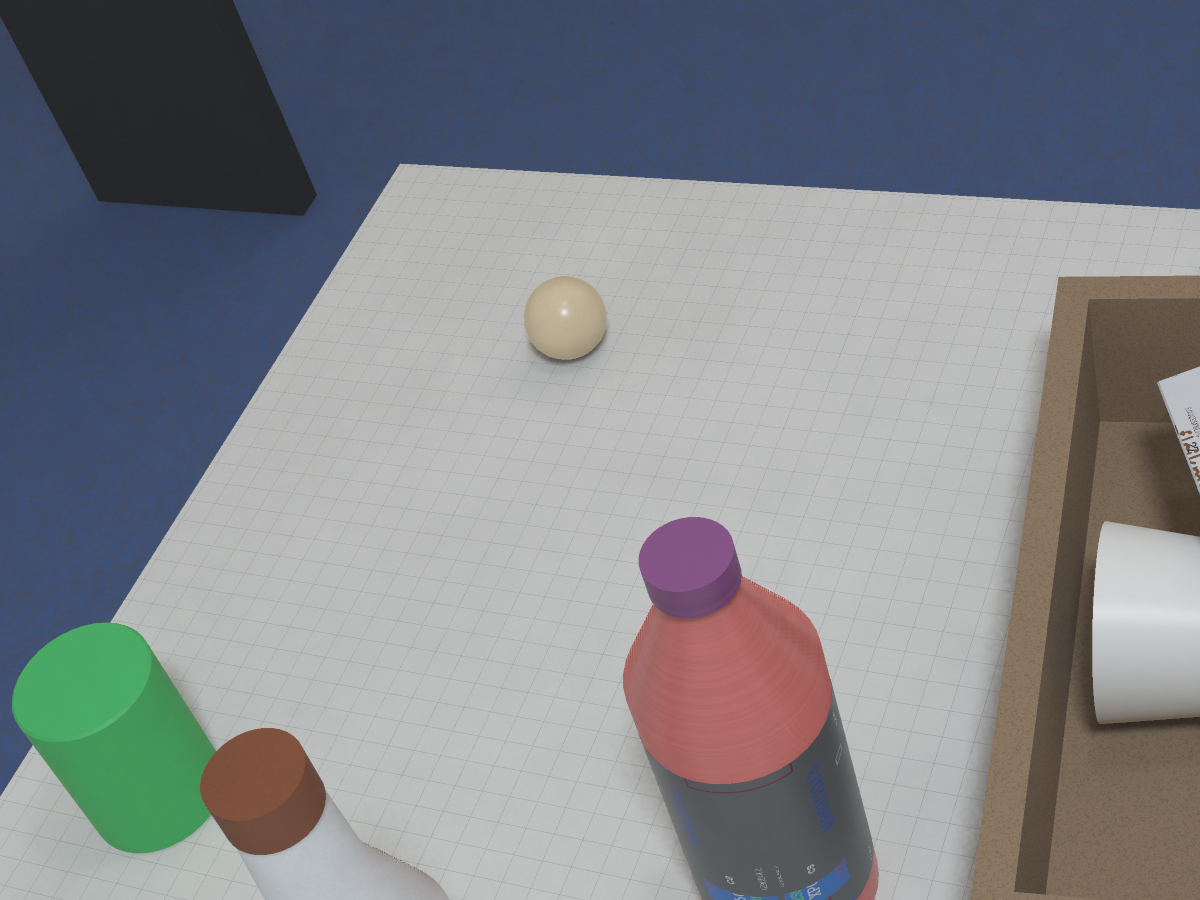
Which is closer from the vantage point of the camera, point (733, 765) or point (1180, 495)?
point (733, 765)

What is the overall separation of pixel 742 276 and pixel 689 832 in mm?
372

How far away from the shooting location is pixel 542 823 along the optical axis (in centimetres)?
80.0

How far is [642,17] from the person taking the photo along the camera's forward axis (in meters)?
2.409

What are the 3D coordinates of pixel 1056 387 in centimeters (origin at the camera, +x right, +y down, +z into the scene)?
(17.7, -2.4, 79.1)

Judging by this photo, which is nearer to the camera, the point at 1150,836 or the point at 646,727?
the point at 646,727

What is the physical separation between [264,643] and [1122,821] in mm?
379

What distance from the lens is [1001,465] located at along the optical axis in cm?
87.1

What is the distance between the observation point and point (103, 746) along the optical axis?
78.5 cm

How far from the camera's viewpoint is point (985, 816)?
668 mm

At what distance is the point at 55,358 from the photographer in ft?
7.305

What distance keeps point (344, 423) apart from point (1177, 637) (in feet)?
1.427

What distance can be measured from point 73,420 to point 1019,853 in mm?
1649

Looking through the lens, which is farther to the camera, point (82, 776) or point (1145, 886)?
point (82, 776)

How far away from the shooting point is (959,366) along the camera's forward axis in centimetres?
91.7

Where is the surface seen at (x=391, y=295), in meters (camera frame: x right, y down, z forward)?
(-0.107, -0.080, 1.048)

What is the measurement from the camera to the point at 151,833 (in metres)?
0.826
